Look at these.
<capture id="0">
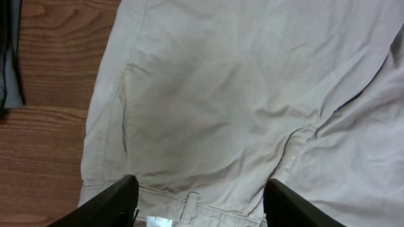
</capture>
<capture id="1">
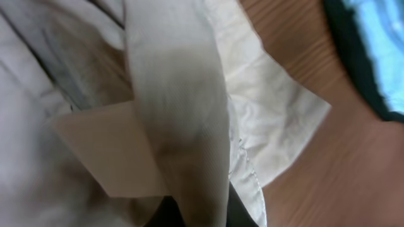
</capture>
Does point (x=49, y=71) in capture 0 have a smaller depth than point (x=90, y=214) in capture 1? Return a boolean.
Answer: False
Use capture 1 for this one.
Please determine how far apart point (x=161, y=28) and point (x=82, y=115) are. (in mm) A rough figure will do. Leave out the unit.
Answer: 100
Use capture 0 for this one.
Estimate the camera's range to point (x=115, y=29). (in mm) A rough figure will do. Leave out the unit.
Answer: 249
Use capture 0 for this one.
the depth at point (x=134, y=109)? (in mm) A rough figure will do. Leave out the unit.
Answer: 265
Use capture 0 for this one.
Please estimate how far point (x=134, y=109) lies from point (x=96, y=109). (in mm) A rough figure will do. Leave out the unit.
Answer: 49
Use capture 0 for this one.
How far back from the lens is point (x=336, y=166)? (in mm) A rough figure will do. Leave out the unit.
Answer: 283
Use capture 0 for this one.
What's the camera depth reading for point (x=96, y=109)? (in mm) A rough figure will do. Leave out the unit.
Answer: 263
